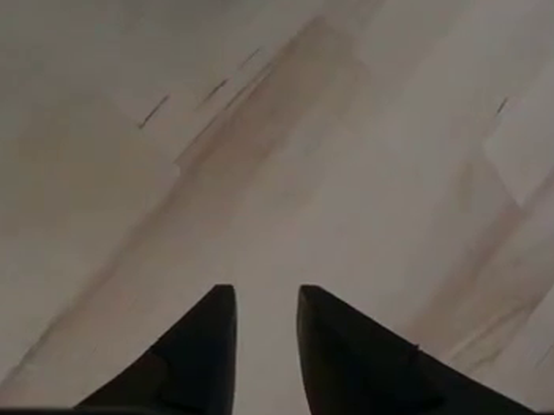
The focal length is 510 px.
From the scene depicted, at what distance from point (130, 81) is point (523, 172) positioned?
0.585 ft

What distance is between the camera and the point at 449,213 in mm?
225

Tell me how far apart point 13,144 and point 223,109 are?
66mm

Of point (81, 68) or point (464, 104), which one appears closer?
point (81, 68)

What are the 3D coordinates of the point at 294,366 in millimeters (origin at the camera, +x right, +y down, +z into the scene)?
(7, 64, 206)

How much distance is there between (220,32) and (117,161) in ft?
0.17

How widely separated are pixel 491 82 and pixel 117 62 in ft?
0.50

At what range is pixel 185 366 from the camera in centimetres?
6.7

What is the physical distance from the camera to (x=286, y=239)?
0.19 meters

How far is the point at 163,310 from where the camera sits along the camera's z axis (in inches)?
6.83

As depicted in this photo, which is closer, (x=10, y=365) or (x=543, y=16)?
(x=10, y=365)

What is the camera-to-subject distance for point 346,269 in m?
0.21

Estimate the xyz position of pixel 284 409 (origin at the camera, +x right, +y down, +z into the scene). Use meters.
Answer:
(0.003, 0.083, 0.208)

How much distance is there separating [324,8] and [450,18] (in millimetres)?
56

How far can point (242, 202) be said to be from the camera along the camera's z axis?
7.05 inches

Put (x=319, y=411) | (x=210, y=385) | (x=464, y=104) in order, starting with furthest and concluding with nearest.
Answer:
1. (x=464, y=104)
2. (x=319, y=411)
3. (x=210, y=385)

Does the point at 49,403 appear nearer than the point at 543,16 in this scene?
Yes

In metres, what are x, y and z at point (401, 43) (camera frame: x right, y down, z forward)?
(0.045, -0.060, 0.195)

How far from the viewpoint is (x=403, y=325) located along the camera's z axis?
0.747ft

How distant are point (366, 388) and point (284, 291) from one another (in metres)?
0.13

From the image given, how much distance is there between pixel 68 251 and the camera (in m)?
0.15

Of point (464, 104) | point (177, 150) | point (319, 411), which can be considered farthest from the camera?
point (464, 104)

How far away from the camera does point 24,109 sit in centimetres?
14.0
